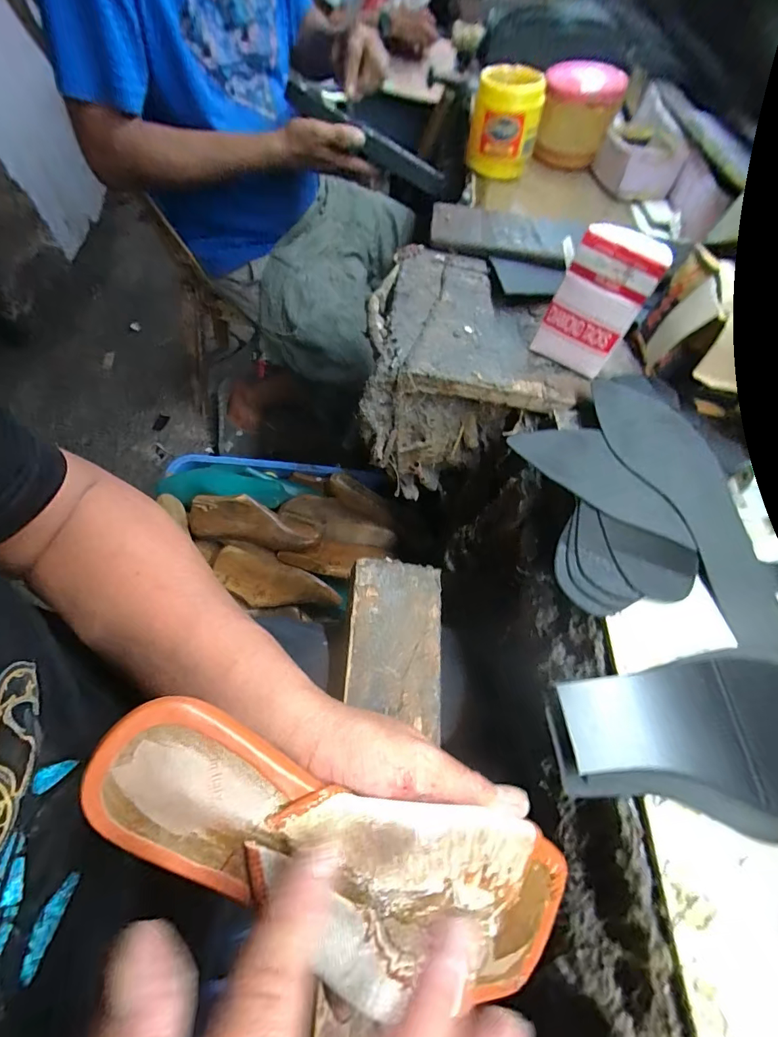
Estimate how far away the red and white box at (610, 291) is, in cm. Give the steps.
Edges: (637, 231), (570, 370)
Physical size ≈ 14.5 cm
Size in pixels = √((637 − 570)² + (370 − 231)²) = 154 px
Focal length ≈ 430 px
Distance = focal length × physical size ÷ size in pixels = 430 × 14.5 ÷ 154 = 40.5 cm
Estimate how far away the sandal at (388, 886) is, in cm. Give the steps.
Edges: (79, 788), (542, 956)
Physical size ≈ 22.1 cm
Size in pixels = √((542 − 79)² + (956 − 788)²) = 493 px
Distance = focal length × physical size ÷ size in pixels = 430 × 22.1 ÷ 493 = 19.3 cm
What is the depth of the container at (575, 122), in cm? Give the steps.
Edges: (589, 61), (572, 172)
Physical size ≈ 16.7 cm
Size in pixels = √((589 − 572)² + (172 − 61)²) = 112 px
Distance = focal length × physical size ÷ size in pixels = 430 × 16.7 ÷ 112 = 64.1 cm
